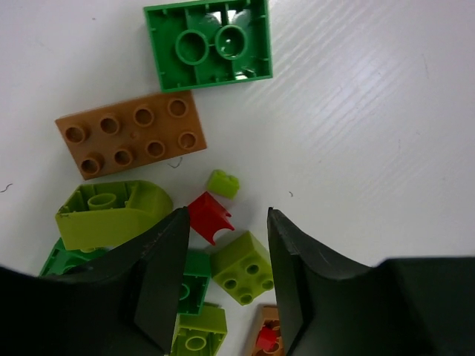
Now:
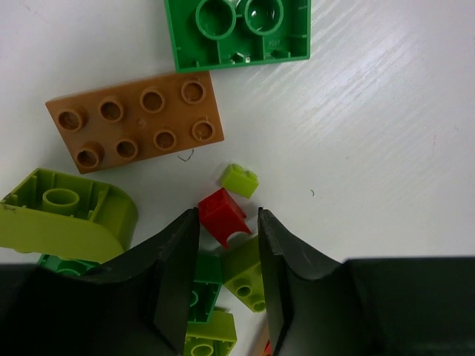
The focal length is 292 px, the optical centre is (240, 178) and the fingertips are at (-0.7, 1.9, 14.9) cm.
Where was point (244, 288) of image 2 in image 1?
[231, 281]
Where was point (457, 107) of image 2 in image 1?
[416, 114]
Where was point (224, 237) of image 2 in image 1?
[210, 234]
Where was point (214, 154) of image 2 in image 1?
[200, 161]
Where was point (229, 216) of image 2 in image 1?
[213, 216]
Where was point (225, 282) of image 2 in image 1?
[214, 275]
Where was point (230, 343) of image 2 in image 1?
[221, 335]
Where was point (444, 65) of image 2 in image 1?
[399, 78]
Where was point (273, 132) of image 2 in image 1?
[250, 141]
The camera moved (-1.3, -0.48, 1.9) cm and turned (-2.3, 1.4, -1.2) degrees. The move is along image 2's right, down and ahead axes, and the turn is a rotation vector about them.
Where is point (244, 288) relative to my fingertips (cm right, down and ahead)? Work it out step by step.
Same point in image 1: (231, 281)
Lens distortion: small
Corrected for the turn = (231, 281) rotated by (2.3, -1.4, 1.2) degrees = (222, 268)
Parallax in x = 222 - 244 = -22 px
Pixels from centre = 222 - 240 = -18 px
Depth = (focal length * move right - pixels from centre * move ahead) / parallax = (292 * (-1.3) - (-18) * 1.9) / (-22) = (-379.6 - (-34.2)) / (-22) = -345.4 / (-22) = 15.7 cm
Right of the camera = (x - centre x) * depth / focal length = (244 - 240) * 15.7 / 292 = 0.2 cm
Down from the camera = (y - centre y) * depth / focal length = (288 - 178) * 15.7 / 292 = 5.9 cm
Offset = (right, down, depth) - fingertips = (0.2, 5.9, 15.7) - (-0.7, 1.9, 14.9) = (0.9, 4.0, 0.8) cm
Would closing now pinch that exact spot? no
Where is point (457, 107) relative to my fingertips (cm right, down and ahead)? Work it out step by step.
Same point in image 1: (416, 114)
Lens distortion: small
Corrected for the turn = (416, 114) rotated by (2.3, -1.4, 1.2) degrees = (409, 106)
Parallax in x = 409 - 457 = -48 px
Pixels from centre = 409 - 240 = 169 px
Depth = (focal length * move right - pixels from centre * move ahead) / parallax = (292 * (-1.3) - 169 * 1.9) / (-48) = (-379.6 - 321.1) / (-48) = -700.7 / (-48) = 14.6 cm
Right of the camera: about 11.0 cm
Down from the camera: about -3.6 cm
Offset = (right, down, depth) - fingertips = (11.0, -3.6, 14.6) - (-0.7, 1.9, 14.9) = (11.7, -5.5, -0.3) cm
Would closing now pinch that exact spot? no
